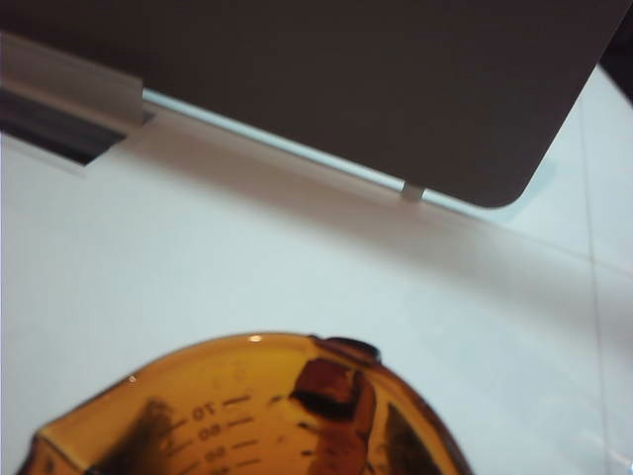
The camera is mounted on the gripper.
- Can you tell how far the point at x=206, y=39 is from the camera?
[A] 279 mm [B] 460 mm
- B
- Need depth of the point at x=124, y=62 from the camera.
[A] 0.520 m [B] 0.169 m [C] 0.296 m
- A
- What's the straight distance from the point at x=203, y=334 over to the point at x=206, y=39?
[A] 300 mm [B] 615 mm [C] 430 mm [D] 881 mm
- A
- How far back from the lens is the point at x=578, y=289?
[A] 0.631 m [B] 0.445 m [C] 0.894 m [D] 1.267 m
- B
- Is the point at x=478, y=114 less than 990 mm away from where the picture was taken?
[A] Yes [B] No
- A
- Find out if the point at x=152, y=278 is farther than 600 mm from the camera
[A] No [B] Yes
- A
